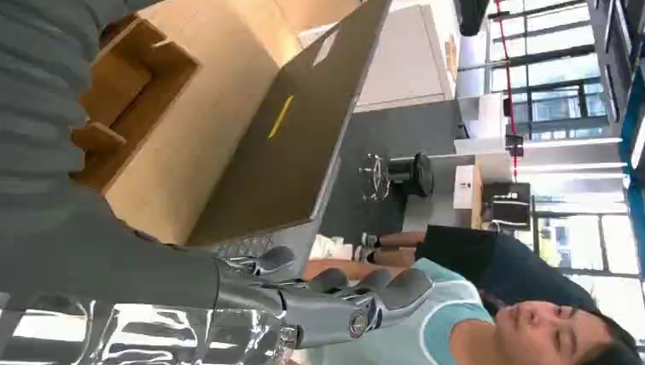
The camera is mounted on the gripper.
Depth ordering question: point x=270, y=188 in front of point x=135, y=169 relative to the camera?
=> yes
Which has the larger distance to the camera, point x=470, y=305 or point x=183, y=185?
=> point x=470, y=305
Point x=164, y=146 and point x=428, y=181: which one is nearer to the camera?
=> point x=164, y=146
